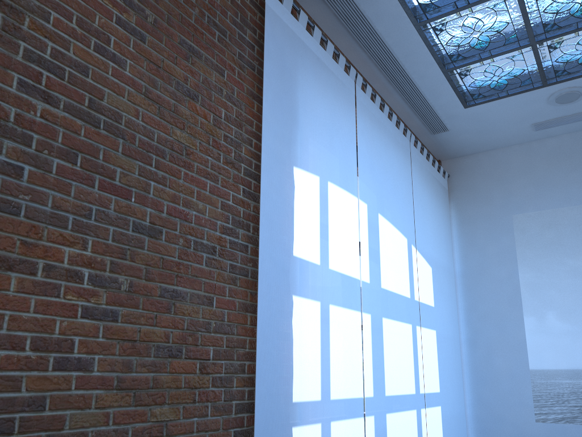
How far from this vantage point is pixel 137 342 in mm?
2134

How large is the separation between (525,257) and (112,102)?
517cm

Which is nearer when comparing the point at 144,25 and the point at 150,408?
the point at 150,408

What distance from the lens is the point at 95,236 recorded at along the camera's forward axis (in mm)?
2030

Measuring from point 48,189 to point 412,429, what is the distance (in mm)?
3671

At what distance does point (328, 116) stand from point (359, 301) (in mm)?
1424

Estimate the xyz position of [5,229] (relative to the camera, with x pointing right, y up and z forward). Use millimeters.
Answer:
(-980, 33, 1732)

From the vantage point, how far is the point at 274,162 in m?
3.10

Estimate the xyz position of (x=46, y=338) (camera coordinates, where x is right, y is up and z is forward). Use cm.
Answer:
(-87, -36, 180)

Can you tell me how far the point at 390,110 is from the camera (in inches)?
198

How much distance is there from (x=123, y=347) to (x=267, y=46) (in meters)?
2.10

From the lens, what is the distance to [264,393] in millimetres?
2694

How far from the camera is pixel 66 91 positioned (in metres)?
2.01

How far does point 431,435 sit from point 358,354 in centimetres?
168

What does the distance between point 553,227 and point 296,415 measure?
431 cm

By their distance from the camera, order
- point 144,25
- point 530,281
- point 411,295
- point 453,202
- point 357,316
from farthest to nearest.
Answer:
point 453,202 > point 530,281 > point 411,295 > point 357,316 > point 144,25

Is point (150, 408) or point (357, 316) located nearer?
point (150, 408)

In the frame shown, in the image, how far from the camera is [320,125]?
369 cm

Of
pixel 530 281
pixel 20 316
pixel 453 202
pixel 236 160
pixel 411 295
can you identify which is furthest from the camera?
pixel 453 202

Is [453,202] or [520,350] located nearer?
[520,350]

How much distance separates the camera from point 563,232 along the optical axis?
18.8 ft

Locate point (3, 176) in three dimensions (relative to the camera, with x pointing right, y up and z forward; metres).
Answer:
(-1.00, 0.21, 1.75)

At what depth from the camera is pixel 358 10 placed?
3.96 metres
